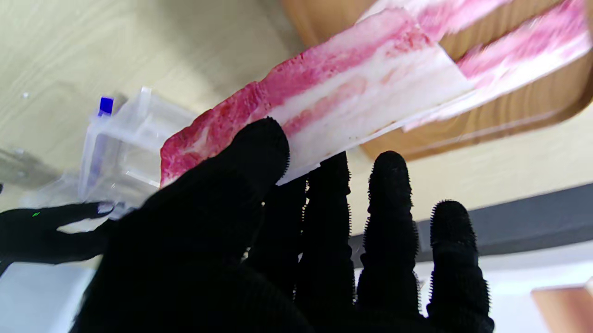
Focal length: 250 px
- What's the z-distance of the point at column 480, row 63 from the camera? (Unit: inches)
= 8.3
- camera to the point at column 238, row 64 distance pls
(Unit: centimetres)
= 22.9
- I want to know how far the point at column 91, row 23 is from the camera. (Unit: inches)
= 8.2
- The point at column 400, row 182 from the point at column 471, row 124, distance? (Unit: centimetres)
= 20.1
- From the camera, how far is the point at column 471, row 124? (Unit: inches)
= 10.5
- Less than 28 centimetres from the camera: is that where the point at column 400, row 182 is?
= Yes
